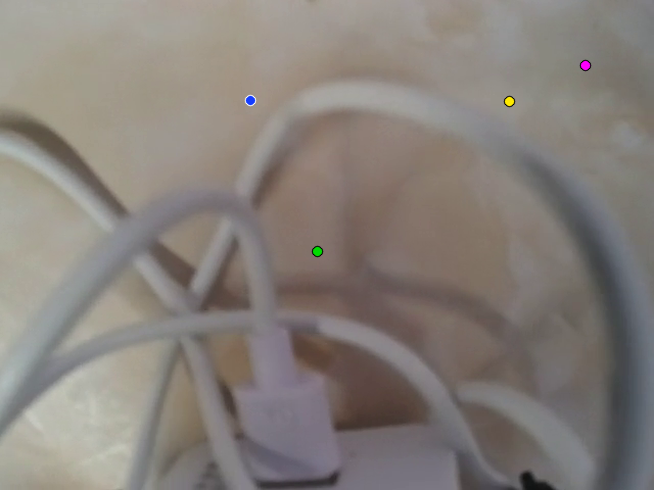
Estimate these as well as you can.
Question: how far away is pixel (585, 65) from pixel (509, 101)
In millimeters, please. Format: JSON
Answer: {"estimate_mm": 17}

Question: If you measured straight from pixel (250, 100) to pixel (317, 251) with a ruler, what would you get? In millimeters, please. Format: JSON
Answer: {"estimate_mm": 30}

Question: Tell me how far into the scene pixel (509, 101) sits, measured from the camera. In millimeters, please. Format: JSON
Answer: {"estimate_mm": 90}

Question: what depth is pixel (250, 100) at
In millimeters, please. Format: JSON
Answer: {"estimate_mm": 90}

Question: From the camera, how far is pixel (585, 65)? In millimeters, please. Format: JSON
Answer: {"estimate_mm": 89}

